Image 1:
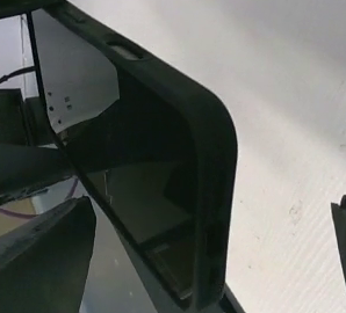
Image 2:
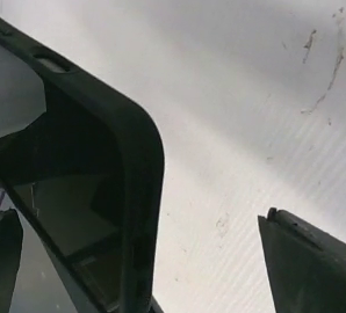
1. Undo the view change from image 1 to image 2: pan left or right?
Left
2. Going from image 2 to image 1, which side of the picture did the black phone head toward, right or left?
Right
